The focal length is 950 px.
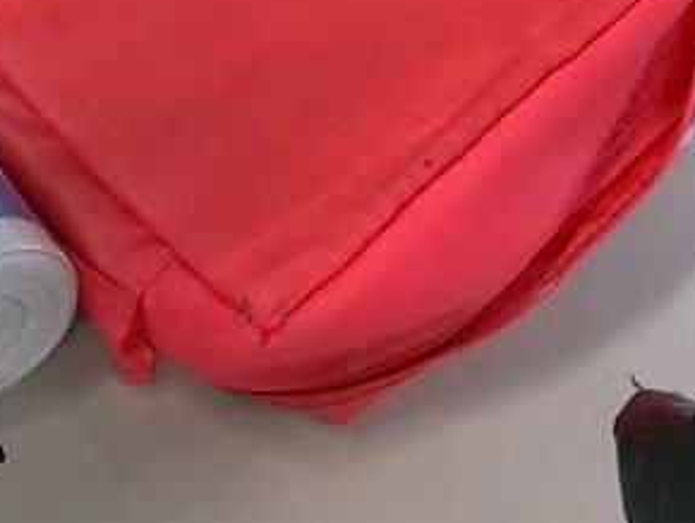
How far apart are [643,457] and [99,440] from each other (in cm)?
17.6

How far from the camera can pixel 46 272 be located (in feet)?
0.733

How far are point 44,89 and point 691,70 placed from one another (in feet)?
0.588

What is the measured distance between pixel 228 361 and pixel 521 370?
0.326 feet

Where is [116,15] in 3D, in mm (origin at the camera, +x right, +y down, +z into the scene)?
(-68, -72, 277)

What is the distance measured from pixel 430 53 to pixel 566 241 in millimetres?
69

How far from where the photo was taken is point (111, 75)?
0.871 ft

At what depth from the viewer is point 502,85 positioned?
0.247 m

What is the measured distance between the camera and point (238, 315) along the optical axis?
8.85 inches

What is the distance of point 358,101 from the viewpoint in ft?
0.821

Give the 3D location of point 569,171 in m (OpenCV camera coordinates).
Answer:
(0.057, -0.023, 0.263)

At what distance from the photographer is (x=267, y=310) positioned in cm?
22.2

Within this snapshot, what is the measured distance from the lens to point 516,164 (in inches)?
9.69

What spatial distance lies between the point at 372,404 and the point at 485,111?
8.5 cm

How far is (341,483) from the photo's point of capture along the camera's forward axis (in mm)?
251

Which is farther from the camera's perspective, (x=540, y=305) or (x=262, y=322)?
(x=540, y=305)

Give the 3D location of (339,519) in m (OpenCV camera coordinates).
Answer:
(-0.002, 0.067, 0.244)

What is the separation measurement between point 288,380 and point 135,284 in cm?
4.6

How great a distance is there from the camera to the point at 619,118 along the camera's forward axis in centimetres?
27.5
